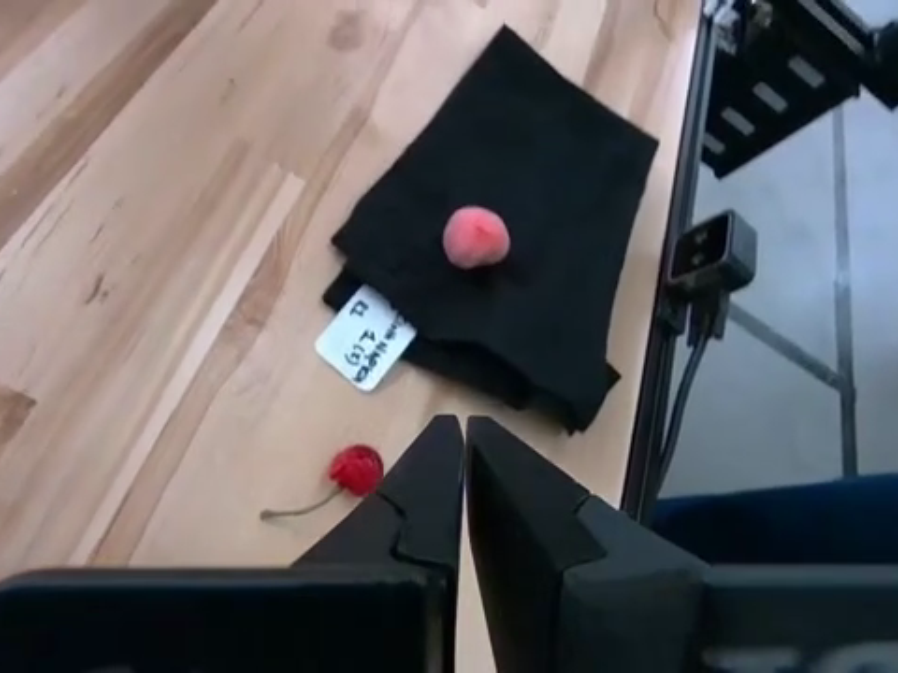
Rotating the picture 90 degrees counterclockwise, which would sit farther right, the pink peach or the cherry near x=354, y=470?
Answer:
The cherry
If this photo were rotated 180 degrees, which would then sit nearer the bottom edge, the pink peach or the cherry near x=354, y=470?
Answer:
The pink peach
